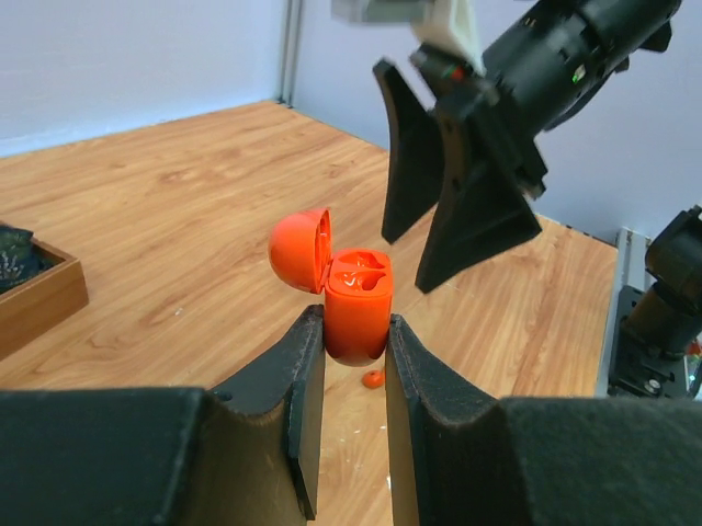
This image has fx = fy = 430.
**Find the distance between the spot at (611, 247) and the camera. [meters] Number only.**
0.661

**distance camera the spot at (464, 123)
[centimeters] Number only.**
19.3

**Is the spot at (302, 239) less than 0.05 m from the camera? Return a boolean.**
false

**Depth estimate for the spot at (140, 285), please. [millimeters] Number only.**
399

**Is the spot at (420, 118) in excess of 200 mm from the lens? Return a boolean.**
true

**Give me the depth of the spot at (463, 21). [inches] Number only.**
7.7

